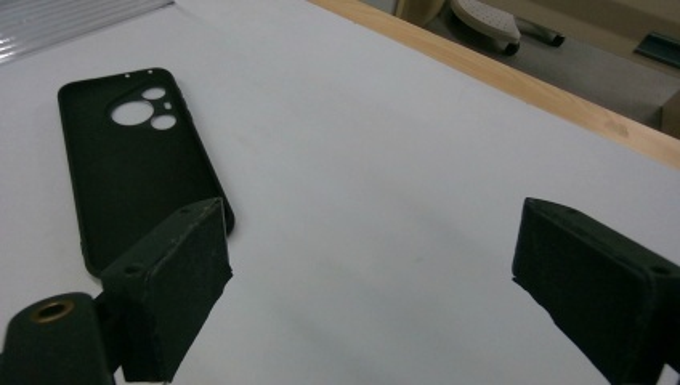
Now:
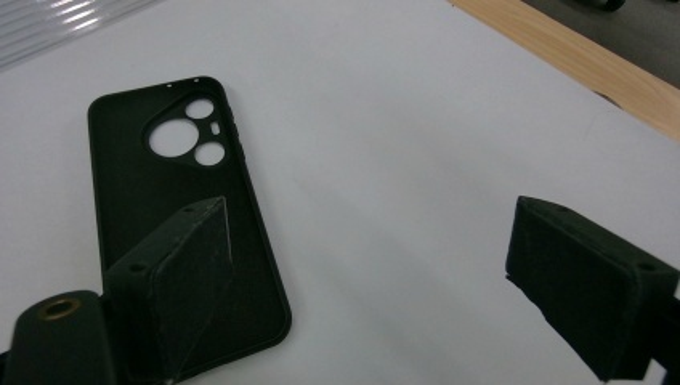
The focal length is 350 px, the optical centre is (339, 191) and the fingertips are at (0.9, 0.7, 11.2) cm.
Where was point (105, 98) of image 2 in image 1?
[72, 84]
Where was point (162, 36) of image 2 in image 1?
[120, 45]
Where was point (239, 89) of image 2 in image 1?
[186, 80]
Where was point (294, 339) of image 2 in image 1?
[238, 233]
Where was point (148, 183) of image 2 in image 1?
[112, 143]
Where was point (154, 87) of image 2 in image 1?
[114, 76]
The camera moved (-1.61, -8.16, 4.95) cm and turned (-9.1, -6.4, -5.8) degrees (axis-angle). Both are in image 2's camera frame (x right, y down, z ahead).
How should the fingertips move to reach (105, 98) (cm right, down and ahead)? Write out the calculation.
Match in image 1: (72, 84)
Lens distortion: small
Without the rotation = (72, 84) rotated by (9.1, 6.4, 5.8) degrees = (128, 5)
Shift in y = 5 − 98 = -93 px
Pixels from centre = 5 − 191 = -186 px
Depth = (focal length × move down − pixels from centre × move ahead) / shift = (350 × (-8.16) − (-186) × 4.95) / (-93) = (-2856 − (-920.7)) / (-93) = -1935.3 / (-93) = 20.8 cm
Right of the camera ≈ -14.1 cm
Down from the camera ≈ -5.6 cm
Offset = (right, down, depth) − fingertips = (-14.1, -5.6, 20.8) − (0.9, 0.7, 11.2) = (-15.0, -6.3, 9.6) cm
Between the fingers? no
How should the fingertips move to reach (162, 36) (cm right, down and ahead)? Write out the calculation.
Match in image 1: (120, 45)
Lens distortion: small
Without the rotation = (120, 45) rotated by (9.1, 6.4, 5.8) degrees = (174, -35)
Shift in y = -35 − 36 = -71 px
Pixels from centre = -35 − 191 = -226 px
Depth = (focal length × move down − pixels from centre × move ahead) / shift = (350 × (-8.16) − (-226) × 4.95) / (-71) = (-2856 − (-1118.7)) / (-71) = -1737.3 / (-71) = 24.5 cm
Right of the camera ≈ -12.5 cm
Down from the camera ≈ -11.0 cm
Offset = (right, down, depth) − fingertips = (-12.5, -11.0, 24.5) − (0.9, 0.7, 11.2) = (-13.4, -11.7, 13.3) cm
Between the fingers? no
